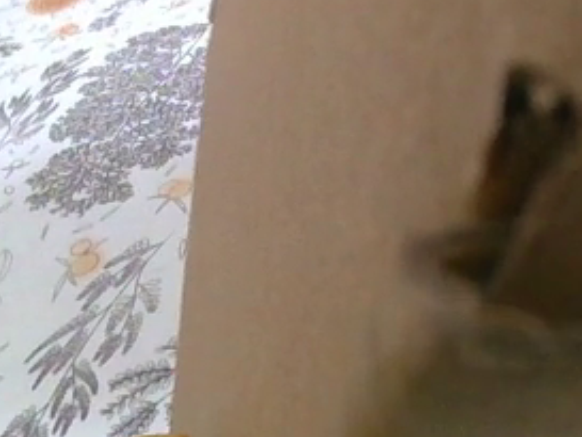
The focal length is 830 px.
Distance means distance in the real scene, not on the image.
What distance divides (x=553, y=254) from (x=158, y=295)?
0.889 ft

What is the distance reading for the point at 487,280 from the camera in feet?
0.148

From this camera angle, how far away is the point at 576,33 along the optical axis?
0.041m

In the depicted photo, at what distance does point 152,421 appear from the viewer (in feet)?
0.865

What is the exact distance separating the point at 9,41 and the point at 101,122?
13.6 centimetres

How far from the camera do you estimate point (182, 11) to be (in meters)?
0.482

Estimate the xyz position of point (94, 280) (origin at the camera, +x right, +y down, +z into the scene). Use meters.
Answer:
(-0.071, 0.022, 0.322)

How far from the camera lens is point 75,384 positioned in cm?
28.4

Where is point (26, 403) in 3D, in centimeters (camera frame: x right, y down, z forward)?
(-8.3, 5.9, 28.4)

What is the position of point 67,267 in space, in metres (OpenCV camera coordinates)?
(-0.083, 0.018, 0.332)

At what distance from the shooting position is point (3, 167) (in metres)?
0.400

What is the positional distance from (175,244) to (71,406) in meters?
0.072

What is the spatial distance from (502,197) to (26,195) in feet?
1.167

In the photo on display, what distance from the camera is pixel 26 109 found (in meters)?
0.438

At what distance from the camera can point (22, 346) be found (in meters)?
0.305

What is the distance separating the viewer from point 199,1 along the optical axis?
0.487 m
